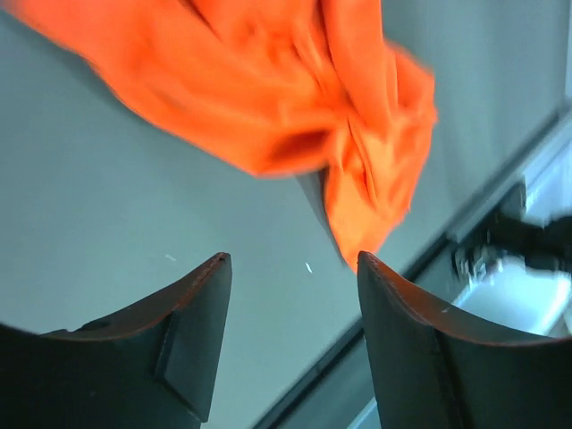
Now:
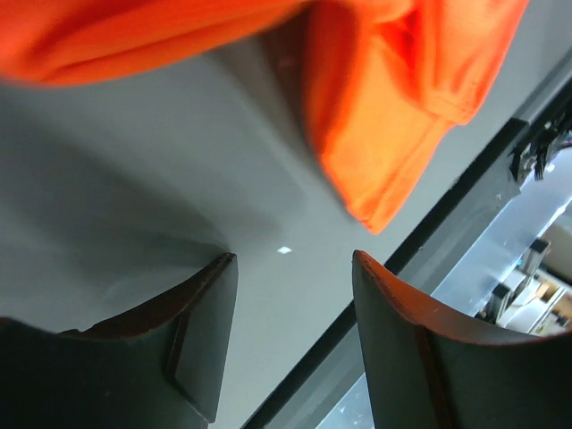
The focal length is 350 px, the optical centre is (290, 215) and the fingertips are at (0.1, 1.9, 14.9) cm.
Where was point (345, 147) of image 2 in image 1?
[338, 216]
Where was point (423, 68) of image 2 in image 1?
[371, 189]
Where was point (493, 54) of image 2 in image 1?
[407, 186]
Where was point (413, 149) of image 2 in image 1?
[374, 232]
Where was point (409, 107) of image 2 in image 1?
[369, 209]
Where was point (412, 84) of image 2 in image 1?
[369, 197]
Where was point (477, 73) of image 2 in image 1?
[400, 197]
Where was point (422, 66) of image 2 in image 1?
[371, 188]
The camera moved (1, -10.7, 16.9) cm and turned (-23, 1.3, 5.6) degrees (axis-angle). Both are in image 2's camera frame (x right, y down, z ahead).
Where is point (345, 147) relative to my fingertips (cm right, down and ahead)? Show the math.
In image 1: (338, 216)
Lens distortion: small
Without the rotation = (338, 216) rotated by (23, -1.3, -5.6) degrees = (326, 63)
Disparity in y = 63 − 147 = -84 px
Pixels from centre = 63 − 215 = -152 px
Depth = (focal length × move down − pixels from centre × move ahead) / disparity = (350 × (-10.7) − (-152) × 16.9) / (-84) = (-3745 − (-2568.8)) / (-84) = -1176.2 / (-84) = 14.0 cm
Right of the camera = (x − centre x) × depth / focal length = (345 − 290) × 14.0 / 350 = 2.2 cm
Down from the camera = (y − centre y) × depth / focal length = (147 − 215) × 14.0 / 350 = -2.7 cm
Offset = (right, down, depth) − fingertips = (2.2, -2.7, 14.0) − (0.1, 1.9, 14.9) = (2.1, -4.6, -0.9) cm
Between the fingers? no
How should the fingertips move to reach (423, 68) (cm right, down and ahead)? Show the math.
In image 1: (371, 189)
Lens distortion: small
Without the rotation = (371, 189) rotated by (23, -1.3, -5.6) degrees = (361, 27)
Disparity in x = 361 − 423 = -62 px
Pixels from centre = 361 − 290 = 71 px
Depth = (focal length × move right − pixels from centre × move ahead) / disparity = (350 × 1 − 71 × 16.9) / (-62) = (350 − 1199.9) / (-62) = -849.9 / (-62) = 13.7 cm
Right of the camera = (x − centre x) × depth / focal length = (423 − 290) × 13.7 / 350 = 5.2 cm
Down from the camera = (y − centre y) × depth / focal length = (68 − 215) × 13.7 / 350 = -5.8 cm
Offset = (right, down, depth) − fingertips = (5.2, -5.8, 13.7) − (0.1, 1.9, 14.9) = (5.1, -7.7, -1.2) cm
Between the fingers? no
